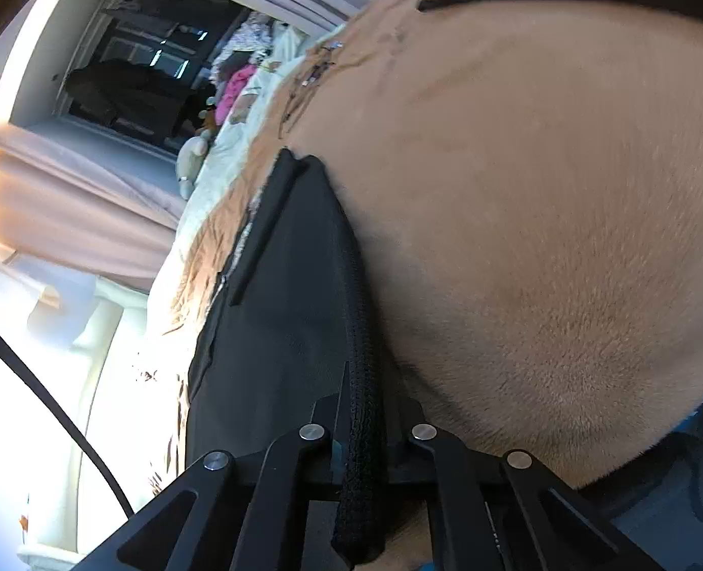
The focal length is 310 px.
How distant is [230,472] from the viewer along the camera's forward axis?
0.063m

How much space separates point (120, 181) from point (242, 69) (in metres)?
0.967

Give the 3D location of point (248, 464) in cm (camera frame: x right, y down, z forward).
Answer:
(-2.7, 4.6, 7.0)

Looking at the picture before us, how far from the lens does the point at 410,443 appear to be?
7.3cm

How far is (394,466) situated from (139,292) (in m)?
2.327

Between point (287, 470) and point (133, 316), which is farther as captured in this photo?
point (133, 316)

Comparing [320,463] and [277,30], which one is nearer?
[320,463]

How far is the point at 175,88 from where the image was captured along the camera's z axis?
1659 millimetres

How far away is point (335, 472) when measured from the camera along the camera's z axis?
6.7 cm

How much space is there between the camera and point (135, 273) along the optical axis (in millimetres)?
1776

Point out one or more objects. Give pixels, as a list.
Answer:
- garment (279,305)
- blanket (546,229)

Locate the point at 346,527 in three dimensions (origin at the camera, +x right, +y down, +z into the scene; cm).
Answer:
(-0.2, 5.8, 6.0)

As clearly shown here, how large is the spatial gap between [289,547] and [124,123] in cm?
253.1

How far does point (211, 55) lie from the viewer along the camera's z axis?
1.805m

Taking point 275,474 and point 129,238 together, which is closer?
point 275,474

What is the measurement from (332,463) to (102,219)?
7.232 ft

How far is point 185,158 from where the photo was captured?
1569 mm

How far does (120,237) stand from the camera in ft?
5.438
